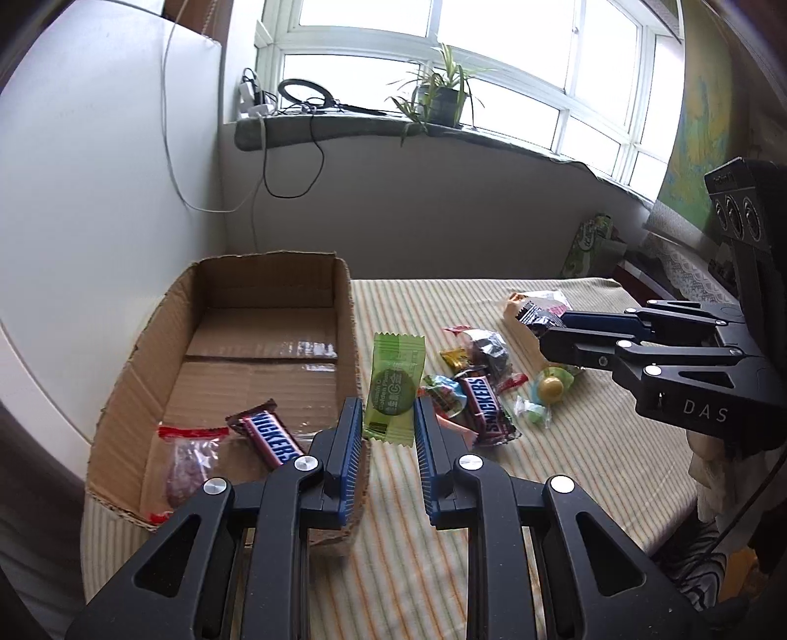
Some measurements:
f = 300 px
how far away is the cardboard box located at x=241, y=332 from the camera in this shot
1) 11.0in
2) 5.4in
1

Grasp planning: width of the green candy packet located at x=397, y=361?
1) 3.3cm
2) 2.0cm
2

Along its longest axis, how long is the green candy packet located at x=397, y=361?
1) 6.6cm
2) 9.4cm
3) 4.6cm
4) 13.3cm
3

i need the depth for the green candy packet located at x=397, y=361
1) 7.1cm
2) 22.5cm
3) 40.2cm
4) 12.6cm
4

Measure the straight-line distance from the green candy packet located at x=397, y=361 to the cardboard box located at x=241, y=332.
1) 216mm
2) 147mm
1

